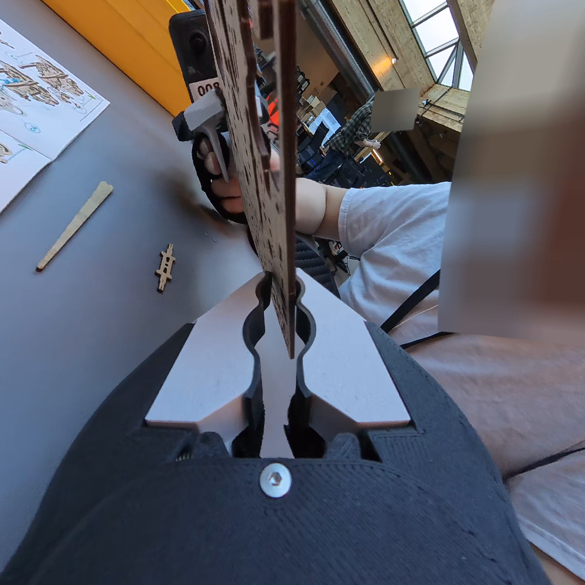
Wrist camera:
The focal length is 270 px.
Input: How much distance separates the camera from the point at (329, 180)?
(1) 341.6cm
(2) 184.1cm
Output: (1) 341.6cm
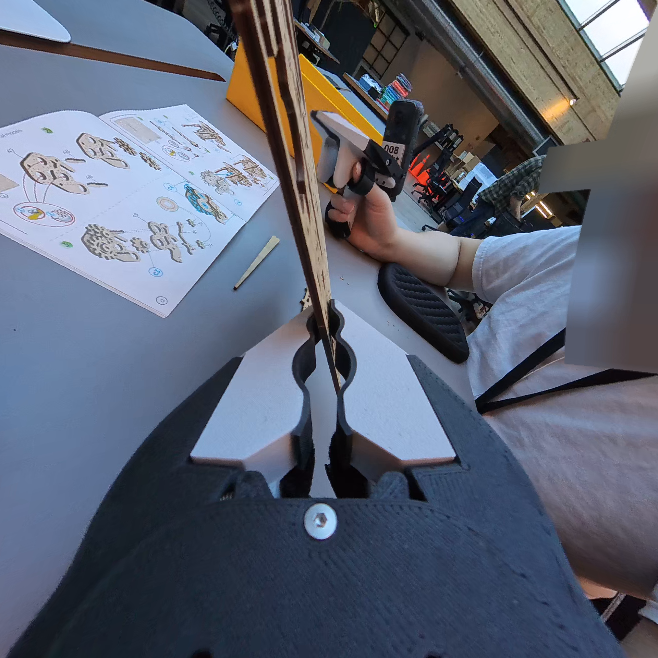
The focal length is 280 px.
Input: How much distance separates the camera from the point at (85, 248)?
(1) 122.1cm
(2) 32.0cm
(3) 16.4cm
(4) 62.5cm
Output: (3) 16.4cm
